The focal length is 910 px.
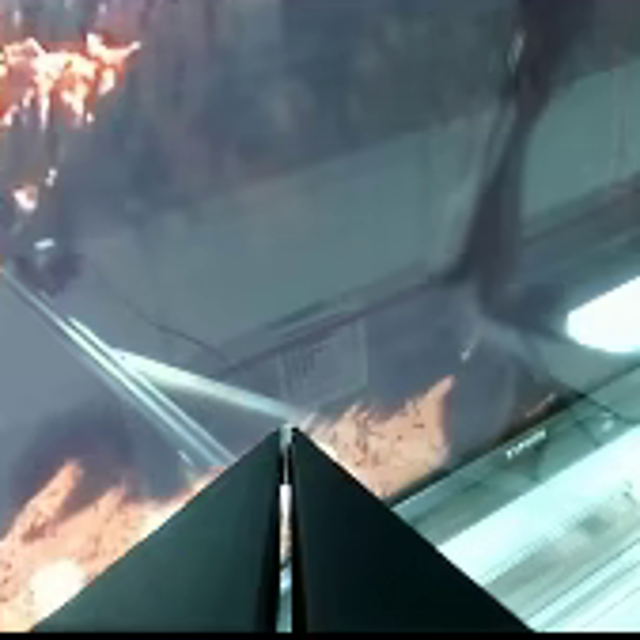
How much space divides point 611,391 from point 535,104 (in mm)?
193

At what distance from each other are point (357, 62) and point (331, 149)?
1.33 inches

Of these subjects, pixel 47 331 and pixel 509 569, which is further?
pixel 509 569

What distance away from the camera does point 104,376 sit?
330mm

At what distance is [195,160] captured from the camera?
1.049 feet

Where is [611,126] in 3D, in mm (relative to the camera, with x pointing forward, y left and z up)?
(447, -141, 93)

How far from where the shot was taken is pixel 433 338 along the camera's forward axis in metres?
0.427

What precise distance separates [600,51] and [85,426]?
284mm

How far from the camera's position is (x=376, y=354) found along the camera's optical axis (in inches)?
16.09

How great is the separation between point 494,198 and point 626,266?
11.8 centimetres

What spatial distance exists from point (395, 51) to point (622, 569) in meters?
0.363

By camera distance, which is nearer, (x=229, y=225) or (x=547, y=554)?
(x=229, y=225)

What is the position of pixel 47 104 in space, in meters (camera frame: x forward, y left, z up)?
(0.281, 0.085, 0.067)

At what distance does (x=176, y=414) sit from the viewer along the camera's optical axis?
0.355 m

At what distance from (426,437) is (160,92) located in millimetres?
224

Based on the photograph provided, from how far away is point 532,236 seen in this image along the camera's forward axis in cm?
44.2

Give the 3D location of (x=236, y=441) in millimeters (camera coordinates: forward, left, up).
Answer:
(379, 35, -51)

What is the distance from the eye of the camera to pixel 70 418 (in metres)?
0.327

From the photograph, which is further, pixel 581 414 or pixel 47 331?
pixel 581 414

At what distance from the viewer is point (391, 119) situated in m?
0.366

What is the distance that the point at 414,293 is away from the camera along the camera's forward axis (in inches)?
16.11
